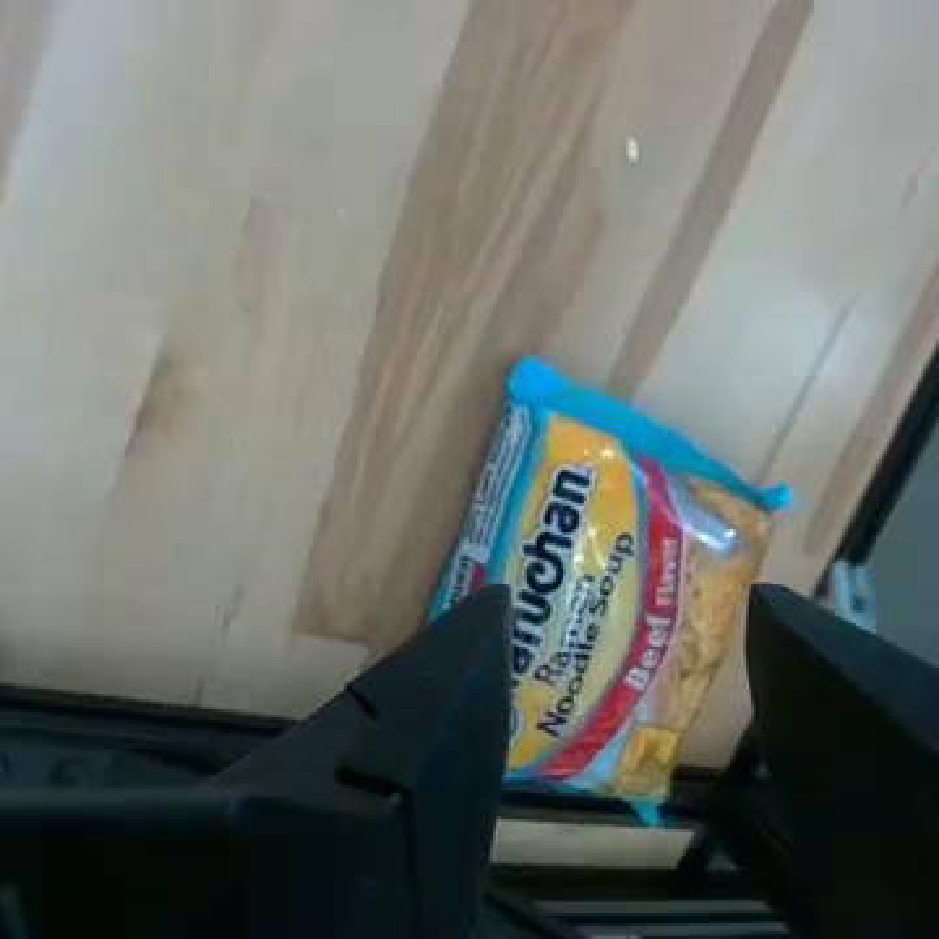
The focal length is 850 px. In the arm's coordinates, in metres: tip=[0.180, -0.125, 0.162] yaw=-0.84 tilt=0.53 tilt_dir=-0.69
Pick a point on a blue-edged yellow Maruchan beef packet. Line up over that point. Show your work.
Blue-edged yellow Maruchan beef packet: at (614, 525)
Spot straight below the gripper: (311, 414)
Gap right in the picture ≈ 0.086 m
Gap up in the picture ≈ -0.039 m
Picture right, in the arm's axes = (cos(yaw), sin(yaw)) = (cos(-0.84), sin(-0.84)) = (0.667, -0.745)
Picture up, in the arm's axes = (-sin(yaw), cos(yaw)) = (0.745, 0.667)
Move = gap right × picture right + gap up × picture up = 0.086 × (0.667, -0.745) + (-0.039) × (0.745, 0.667) = (0.028, -0.090) m
Goal = tip + move = (0.180, -0.125) + (0.028, -0.090) = (0.208, -0.215) m
Length of the move = √(0.028² + (-0.090)²) = 0.094 m
Lined up before moving (within 0.02 m)? 0.094 ≥ 0.02, so no
